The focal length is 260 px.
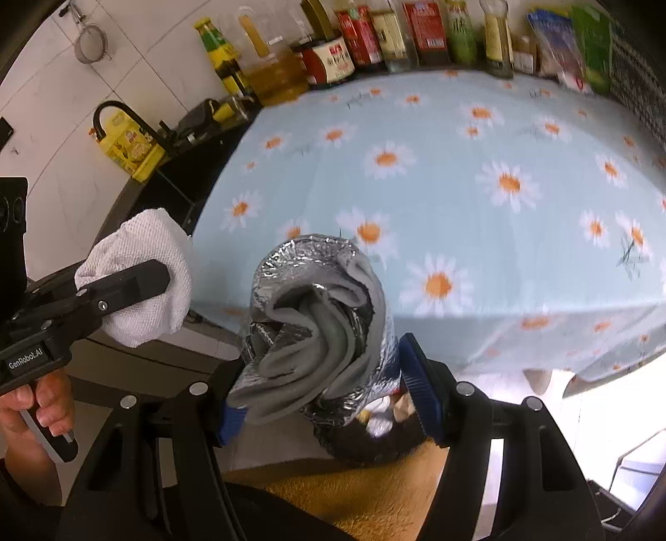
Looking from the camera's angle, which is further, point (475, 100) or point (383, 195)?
point (475, 100)

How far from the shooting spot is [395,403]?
491 mm

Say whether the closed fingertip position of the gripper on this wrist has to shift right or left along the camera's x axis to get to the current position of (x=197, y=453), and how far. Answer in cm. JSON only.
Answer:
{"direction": "left", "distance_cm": 3.5}

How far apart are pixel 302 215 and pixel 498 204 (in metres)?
0.192

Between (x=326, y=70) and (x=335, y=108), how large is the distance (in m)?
0.105

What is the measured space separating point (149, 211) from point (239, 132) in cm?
47.2

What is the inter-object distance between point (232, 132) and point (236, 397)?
0.569 meters

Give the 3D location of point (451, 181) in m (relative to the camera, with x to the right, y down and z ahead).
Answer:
(0.116, -0.091, 0.213)

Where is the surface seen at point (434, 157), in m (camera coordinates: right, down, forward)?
(0.110, -0.125, 0.232)

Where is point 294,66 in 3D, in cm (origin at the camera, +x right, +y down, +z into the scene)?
(-6.9, -40.8, 37.0)

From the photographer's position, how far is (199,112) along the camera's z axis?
50.5 cm

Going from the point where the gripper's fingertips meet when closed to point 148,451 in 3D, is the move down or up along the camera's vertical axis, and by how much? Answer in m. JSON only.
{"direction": "down", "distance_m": 0.017}

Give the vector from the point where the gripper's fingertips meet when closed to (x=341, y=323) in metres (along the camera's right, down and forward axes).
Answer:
(0.003, -0.021, -0.045)

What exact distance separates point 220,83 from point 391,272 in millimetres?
646

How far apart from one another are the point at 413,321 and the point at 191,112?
73.2 cm

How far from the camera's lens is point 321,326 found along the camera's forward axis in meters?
0.084

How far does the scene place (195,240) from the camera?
31.1cm

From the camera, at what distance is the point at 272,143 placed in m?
0.352

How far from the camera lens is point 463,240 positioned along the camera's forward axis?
7.30 inches

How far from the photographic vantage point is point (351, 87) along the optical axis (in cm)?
36.6

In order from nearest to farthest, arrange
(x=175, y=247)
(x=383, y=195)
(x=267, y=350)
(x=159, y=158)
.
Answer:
(x=267, y=350), (x=175, y=247), (x=383, y=195), (x=159, y=158)

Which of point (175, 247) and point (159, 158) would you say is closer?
point (175, 247)

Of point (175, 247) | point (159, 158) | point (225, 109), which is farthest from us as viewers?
point (159, 158)

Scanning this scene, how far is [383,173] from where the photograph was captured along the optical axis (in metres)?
0.244

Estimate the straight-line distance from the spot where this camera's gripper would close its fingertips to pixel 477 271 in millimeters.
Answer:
125

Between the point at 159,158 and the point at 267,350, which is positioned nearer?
the point at 267,350

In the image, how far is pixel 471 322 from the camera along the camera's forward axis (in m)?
0.173
